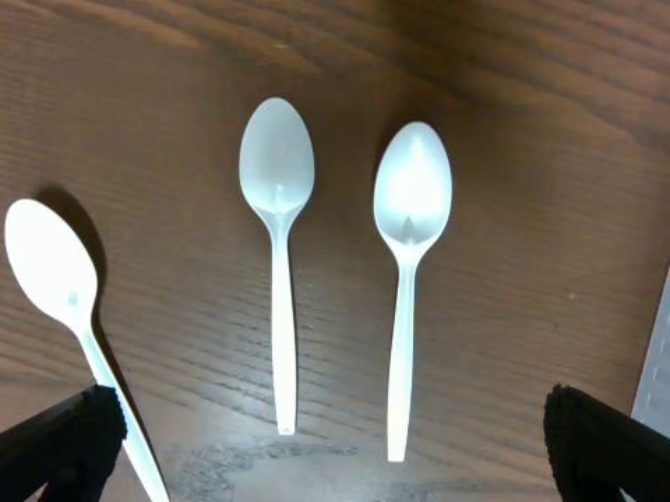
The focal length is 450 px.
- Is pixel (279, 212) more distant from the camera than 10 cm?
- Yes
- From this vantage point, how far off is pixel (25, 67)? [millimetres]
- About 227 mm
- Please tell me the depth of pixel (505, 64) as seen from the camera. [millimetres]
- About 231 mm
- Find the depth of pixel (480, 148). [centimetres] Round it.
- About 23 cm
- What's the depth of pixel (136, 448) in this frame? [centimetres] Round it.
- About 23 cm
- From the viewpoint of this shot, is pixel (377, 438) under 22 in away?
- Yes
